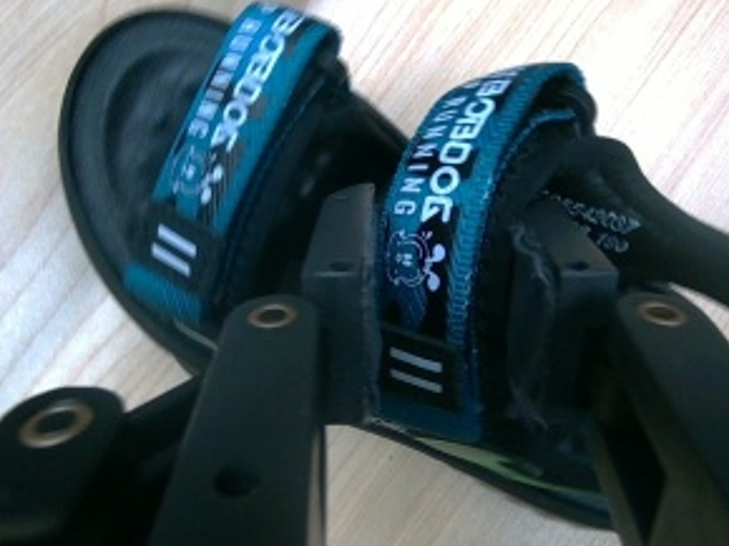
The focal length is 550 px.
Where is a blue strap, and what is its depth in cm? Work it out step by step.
Location: (232, 134)
Edges: (153, 306), (295, 12)
Size in pixels = sqrt((295 - 153)^2 + (306 - 12)^2) = 326 px
Real size ≈ 6.7 cm
Distance = focal length * real size / size in pixels = 550 * 6.7 / 326 = 11.3 cm
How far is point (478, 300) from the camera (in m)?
0.094
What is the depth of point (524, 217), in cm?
10.1
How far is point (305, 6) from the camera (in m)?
0.168
